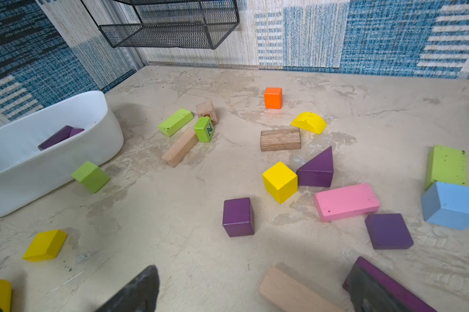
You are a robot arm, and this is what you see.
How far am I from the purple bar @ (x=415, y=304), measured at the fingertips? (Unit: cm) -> 14.5
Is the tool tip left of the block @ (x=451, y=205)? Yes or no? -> yes
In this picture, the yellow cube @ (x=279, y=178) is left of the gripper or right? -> right
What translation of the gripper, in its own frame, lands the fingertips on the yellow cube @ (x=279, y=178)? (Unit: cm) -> 2.7 right, 2.1 down, 13.6 forward
